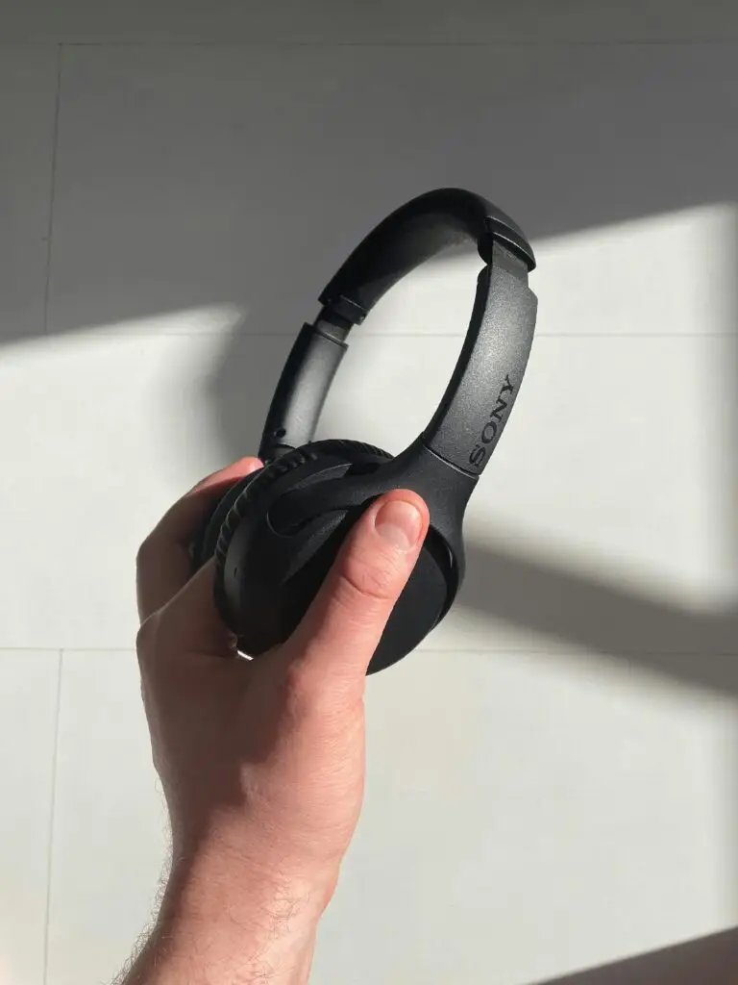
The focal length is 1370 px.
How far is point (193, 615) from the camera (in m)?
0.513
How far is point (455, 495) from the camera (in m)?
0.486
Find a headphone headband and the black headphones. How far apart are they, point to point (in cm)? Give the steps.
Headphone headband: at (481, 343), depth ≈ 47.7 cm
Black headphones: at (351, 476), depth ≈ 49.0 cm
Gap in the image plane ≈ 6.5 cm
Depth gap = 49.0 - 47.7 = 1.3 cm
Straight-line distance = √(gap in the image plane² + depth gap²) = √(6.5² + 1.3²) = 6.6 cm
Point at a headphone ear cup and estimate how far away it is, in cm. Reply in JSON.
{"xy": [309, 552], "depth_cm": 48.1}
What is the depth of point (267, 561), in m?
0.479
